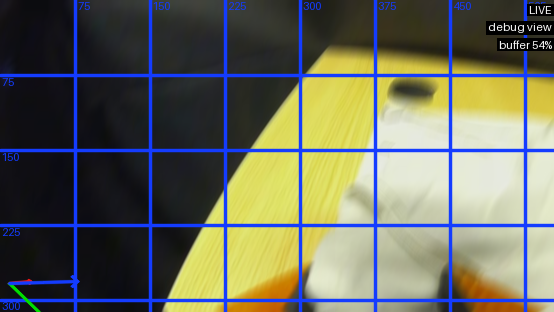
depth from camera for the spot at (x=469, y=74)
~32.2 centimeters

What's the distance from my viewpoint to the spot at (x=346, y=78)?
~36.6 centimeters

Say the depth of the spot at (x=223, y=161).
~53.7 centimeters

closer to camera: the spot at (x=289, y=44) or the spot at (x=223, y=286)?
the spot at (x=223, y=286)

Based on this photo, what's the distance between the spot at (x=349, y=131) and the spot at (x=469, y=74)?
~22.5 centimeters

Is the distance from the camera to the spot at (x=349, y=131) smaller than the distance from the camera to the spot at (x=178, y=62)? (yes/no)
yes

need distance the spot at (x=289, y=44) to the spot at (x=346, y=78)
~12.4 centimeters

